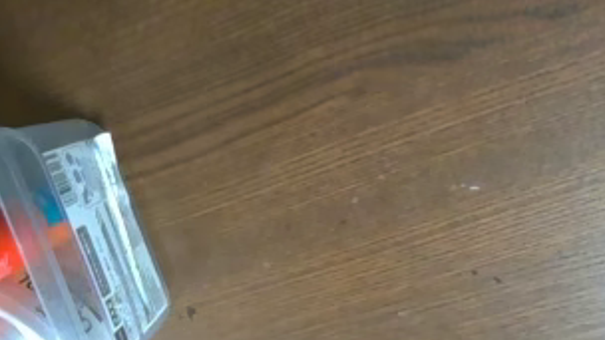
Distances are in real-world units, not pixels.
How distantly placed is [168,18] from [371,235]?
0.141 m

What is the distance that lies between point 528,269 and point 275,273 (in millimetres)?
121

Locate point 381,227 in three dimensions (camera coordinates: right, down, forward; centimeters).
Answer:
(3.8, 2.7, 30.7)

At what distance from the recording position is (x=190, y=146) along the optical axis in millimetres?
316

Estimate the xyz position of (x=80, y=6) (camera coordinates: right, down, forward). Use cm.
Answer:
(-10.6, -7.8, 31.2)

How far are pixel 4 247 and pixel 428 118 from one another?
0.181 meters

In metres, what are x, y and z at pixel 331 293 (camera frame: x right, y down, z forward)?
(0.015, 0.061, 0.319)

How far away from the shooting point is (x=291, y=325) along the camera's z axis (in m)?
0.327

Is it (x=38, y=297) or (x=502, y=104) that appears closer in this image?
(x=38, y=297)

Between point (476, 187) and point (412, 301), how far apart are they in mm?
64

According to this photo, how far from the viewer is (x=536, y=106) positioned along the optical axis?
0.283 meters

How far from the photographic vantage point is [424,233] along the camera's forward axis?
30.4cm

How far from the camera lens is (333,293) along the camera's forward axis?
0.319 metres

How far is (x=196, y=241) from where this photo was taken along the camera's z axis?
1.071ft

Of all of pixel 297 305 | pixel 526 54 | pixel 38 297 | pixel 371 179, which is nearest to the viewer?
pixel 38 297

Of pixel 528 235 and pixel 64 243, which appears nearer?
pixel 64 243

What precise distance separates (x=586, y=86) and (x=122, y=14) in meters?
0.215

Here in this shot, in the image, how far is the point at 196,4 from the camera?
302 millimetres

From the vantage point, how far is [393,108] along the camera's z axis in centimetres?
29.5

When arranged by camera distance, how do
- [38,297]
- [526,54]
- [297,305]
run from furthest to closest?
[297,305] → [526,54] → [38,297]

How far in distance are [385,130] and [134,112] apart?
0.122m

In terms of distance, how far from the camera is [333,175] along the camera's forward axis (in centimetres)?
30.6

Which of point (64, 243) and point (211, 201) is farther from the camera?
point (211, 201)
